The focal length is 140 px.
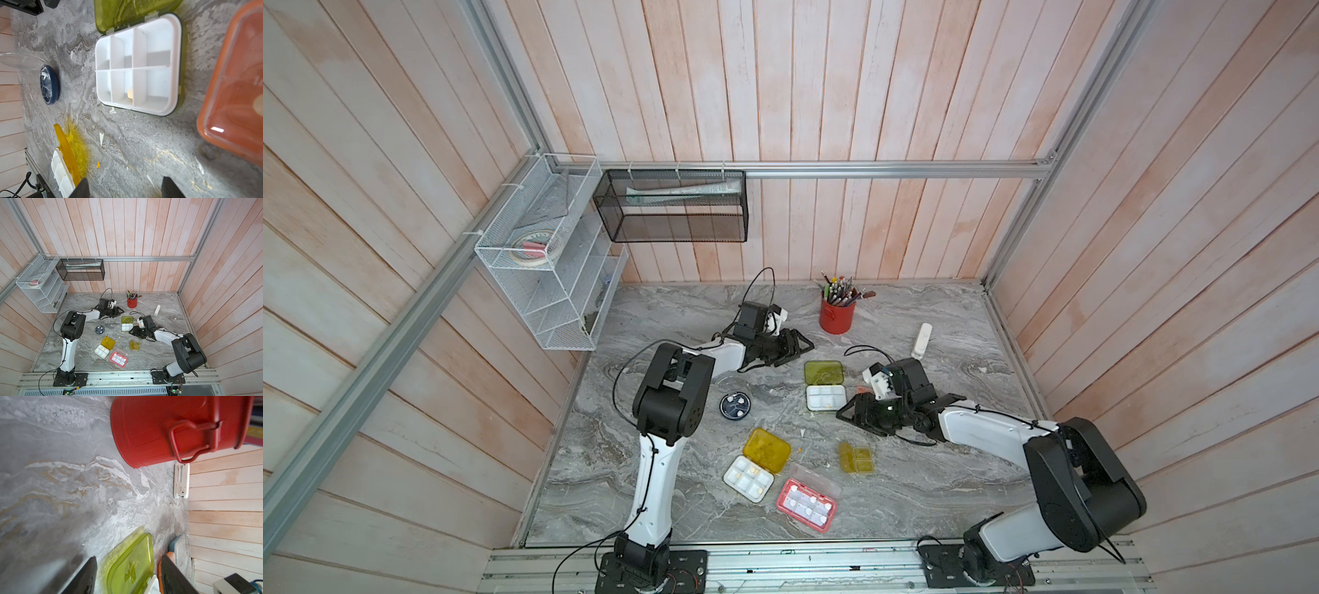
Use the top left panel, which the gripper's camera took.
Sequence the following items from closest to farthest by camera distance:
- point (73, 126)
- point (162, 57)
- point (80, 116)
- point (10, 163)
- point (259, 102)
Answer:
point (259, 102) < point (162, 57) < point (80, 116) < point (73, 126) < point (10, 163)

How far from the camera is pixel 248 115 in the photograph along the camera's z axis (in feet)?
0.25

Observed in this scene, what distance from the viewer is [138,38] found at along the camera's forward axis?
0.384 ft

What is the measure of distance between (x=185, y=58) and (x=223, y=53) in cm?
3.2

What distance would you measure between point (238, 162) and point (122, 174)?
0.405ft

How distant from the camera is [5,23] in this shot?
1.743 ft

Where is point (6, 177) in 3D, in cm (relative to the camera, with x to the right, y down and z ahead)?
(-54.6, 32.1, 57.6)

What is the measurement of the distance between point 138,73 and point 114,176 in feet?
0.44

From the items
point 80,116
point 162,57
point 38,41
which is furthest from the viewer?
point 38,41

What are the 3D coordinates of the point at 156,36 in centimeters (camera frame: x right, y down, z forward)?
(2.0, -4.8, 12.0)

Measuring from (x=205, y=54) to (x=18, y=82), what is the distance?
0.67 m

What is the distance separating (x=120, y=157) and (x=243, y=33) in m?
0.15

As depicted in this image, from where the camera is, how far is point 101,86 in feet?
0.51

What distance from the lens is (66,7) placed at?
22.1 centimetres

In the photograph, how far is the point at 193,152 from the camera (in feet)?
0.36

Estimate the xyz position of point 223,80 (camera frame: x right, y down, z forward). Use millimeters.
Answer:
(50, -9, 79)

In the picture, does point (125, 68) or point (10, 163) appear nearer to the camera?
point (125, 68)

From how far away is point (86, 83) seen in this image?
0.669 feet

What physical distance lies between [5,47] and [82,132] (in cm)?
56.6

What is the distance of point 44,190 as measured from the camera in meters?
0.41

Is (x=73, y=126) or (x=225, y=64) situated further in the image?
(x=73, y=126)

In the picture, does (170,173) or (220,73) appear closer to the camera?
(220,73)

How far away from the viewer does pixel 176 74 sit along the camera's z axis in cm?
10.4
